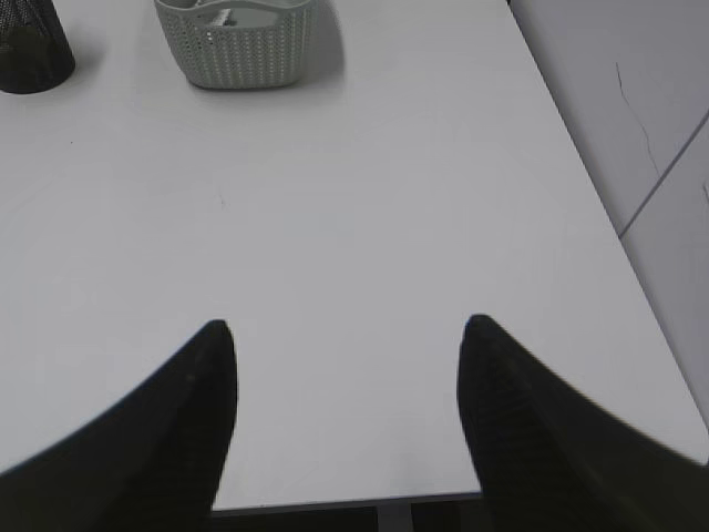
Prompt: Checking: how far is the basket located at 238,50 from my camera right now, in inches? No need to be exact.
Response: Roughly 19 in

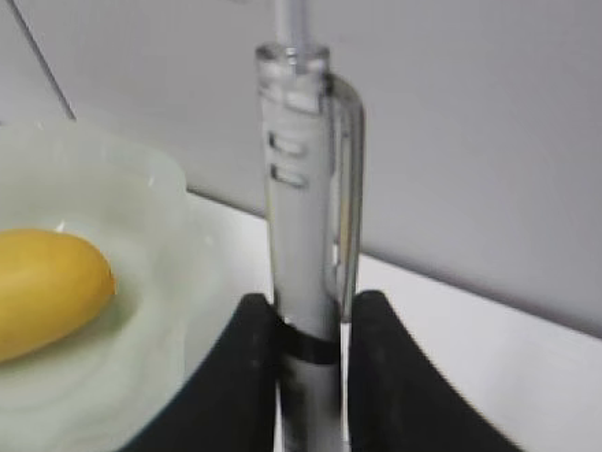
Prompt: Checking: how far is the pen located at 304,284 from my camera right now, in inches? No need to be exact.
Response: Roughly 4 in

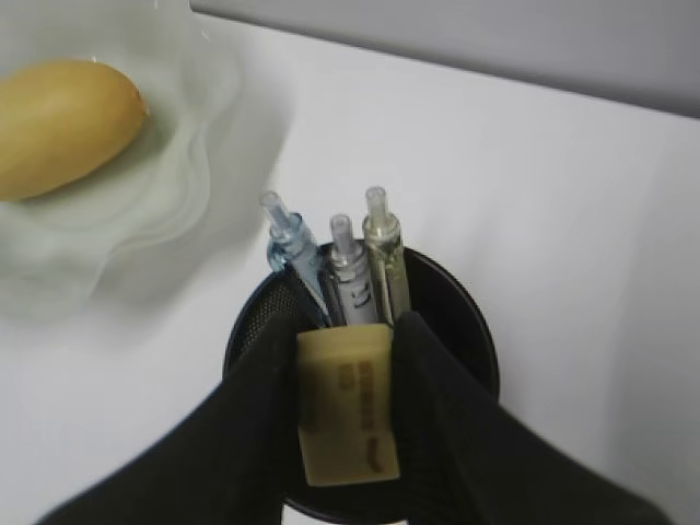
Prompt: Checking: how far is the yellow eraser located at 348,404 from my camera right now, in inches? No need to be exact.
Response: Roughly 4 in

